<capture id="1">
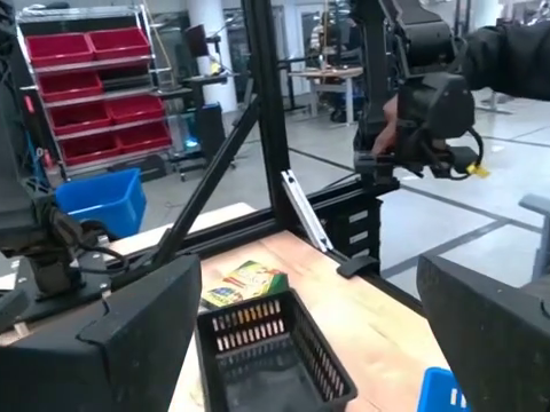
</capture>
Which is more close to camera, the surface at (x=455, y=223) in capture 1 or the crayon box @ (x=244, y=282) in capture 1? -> crayon box @ (x=244, y=282) in capture 1
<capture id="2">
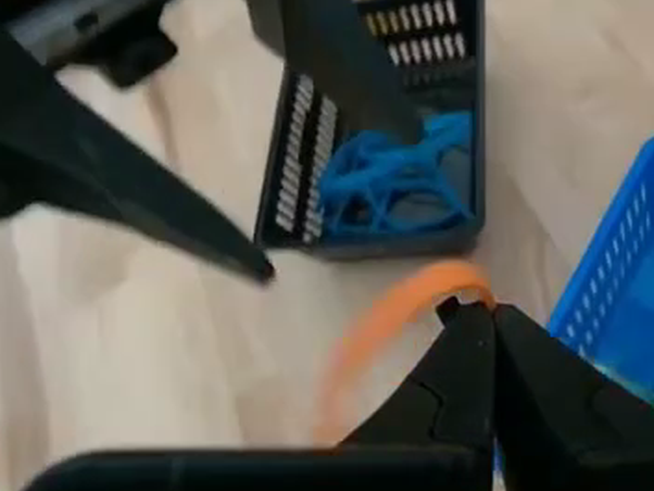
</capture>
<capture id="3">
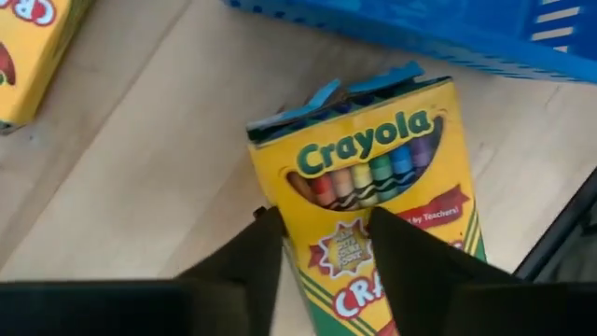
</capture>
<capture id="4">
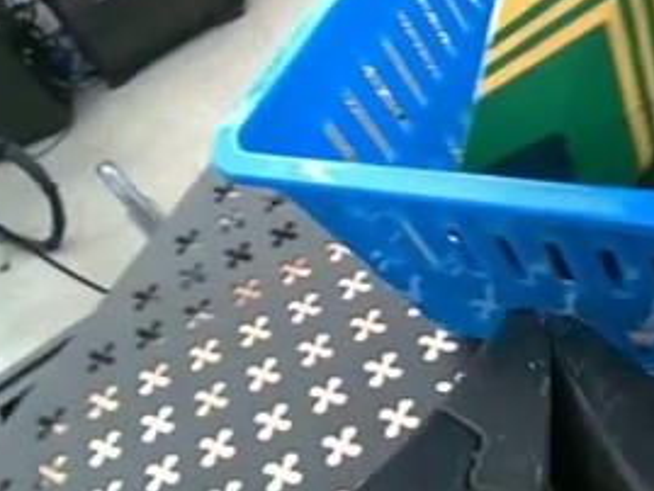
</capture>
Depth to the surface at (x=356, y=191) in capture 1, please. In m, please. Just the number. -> 0.75
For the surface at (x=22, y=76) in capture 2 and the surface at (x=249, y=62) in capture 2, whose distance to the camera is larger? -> surface at (x=249, y=62) in capture 2
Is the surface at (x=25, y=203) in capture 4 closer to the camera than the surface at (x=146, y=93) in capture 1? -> yep
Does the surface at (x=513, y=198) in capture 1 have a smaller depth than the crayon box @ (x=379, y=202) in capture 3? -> nope
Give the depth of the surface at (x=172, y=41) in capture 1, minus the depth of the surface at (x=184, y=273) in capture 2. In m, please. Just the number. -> 3.45
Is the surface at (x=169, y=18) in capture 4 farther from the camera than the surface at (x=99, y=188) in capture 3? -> yep
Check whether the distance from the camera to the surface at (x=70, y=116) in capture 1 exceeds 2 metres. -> yep
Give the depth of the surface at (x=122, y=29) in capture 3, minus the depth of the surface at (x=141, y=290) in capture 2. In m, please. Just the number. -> -0.31
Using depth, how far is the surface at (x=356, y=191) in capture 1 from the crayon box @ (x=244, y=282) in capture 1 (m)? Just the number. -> 0.36
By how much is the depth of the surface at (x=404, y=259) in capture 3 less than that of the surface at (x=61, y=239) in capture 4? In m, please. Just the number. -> 1.93
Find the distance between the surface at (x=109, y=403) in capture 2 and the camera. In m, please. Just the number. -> 0.36
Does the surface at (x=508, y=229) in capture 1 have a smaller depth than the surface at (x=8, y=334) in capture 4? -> nope
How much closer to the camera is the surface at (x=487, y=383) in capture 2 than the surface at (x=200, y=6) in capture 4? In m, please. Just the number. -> 2.31
